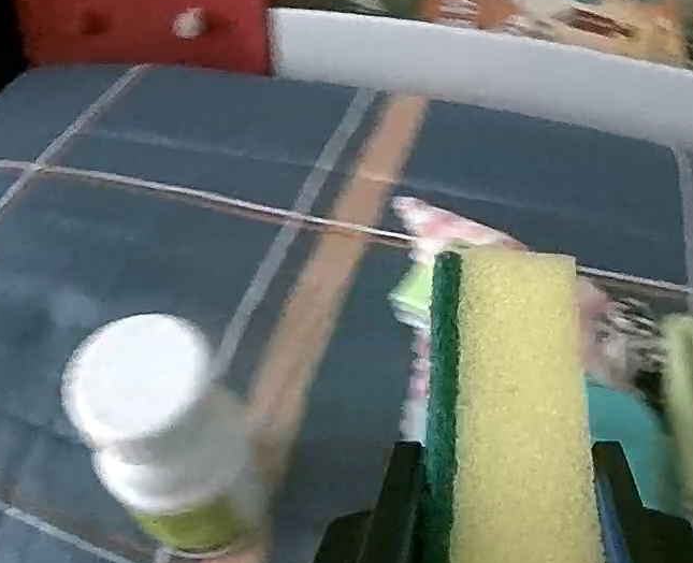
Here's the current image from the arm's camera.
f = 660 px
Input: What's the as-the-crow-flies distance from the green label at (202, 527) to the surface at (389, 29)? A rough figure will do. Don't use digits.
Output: Thirty-nine centimetres
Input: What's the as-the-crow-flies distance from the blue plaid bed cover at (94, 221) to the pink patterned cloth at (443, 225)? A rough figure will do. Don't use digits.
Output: Twenty-one centimetres
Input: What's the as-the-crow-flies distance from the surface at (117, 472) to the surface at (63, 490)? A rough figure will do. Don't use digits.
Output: Nine centimetres
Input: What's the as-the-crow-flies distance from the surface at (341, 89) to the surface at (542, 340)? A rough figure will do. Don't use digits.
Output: Forty centimetres
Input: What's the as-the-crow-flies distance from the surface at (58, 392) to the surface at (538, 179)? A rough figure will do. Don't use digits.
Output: Thirty-one centimetres
